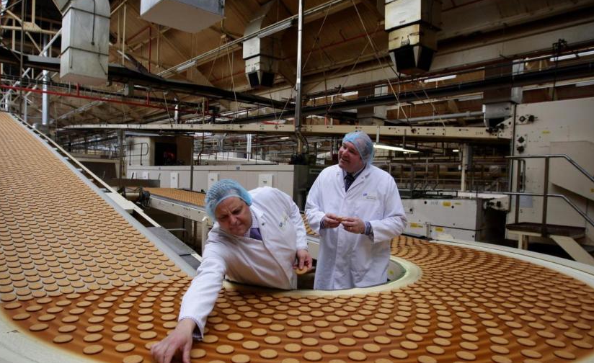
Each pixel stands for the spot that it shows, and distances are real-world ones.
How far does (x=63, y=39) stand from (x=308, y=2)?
3.51 meters

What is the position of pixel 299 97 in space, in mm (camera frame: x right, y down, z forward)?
(23, -970, 4442)

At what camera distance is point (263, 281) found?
1.44m

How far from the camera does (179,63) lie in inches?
328

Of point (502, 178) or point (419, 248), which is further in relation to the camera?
point (502, 178)

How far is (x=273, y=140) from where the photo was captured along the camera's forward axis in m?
13.5

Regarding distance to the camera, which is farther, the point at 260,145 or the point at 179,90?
the point at 260,145

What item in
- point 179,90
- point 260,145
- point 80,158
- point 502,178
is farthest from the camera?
point 260,145

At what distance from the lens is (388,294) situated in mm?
1437

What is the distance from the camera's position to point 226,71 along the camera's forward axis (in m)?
8.22

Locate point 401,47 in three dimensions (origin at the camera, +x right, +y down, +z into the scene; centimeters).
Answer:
(113, -146, 425)

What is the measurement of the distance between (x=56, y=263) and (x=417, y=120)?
8.74 meters

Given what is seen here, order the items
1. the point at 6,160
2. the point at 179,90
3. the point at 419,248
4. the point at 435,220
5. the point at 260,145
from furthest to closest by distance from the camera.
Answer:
the point at 260,145 → the point at 179,90 → the point at 435,220 → the point at 6,160 → the point at 419,248

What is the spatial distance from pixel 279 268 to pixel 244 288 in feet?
0.54

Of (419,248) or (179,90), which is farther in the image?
(179,90)

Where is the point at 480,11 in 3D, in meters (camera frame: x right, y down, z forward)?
(2.24, -2.08, 4.85)

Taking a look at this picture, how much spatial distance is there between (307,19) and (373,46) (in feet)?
3.88

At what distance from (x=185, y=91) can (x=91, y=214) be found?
533 centimetres

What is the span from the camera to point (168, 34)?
25.6ft

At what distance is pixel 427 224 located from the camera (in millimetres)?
2693

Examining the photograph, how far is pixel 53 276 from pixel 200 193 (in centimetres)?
480

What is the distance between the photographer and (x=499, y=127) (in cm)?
481

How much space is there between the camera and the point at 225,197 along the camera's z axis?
126 centimetres
